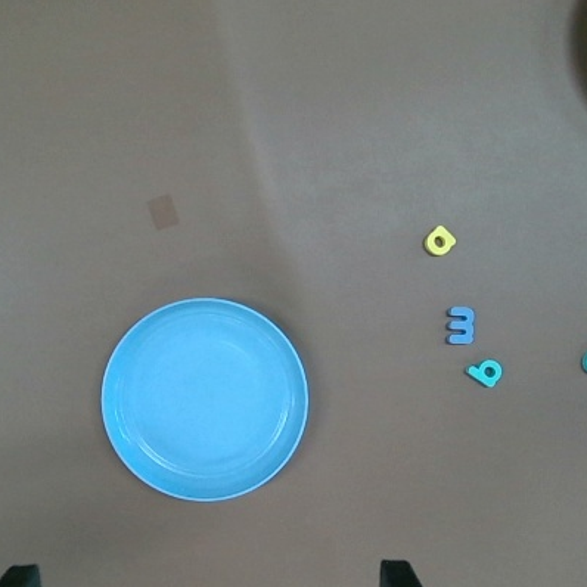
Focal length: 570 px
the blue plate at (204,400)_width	8 inches
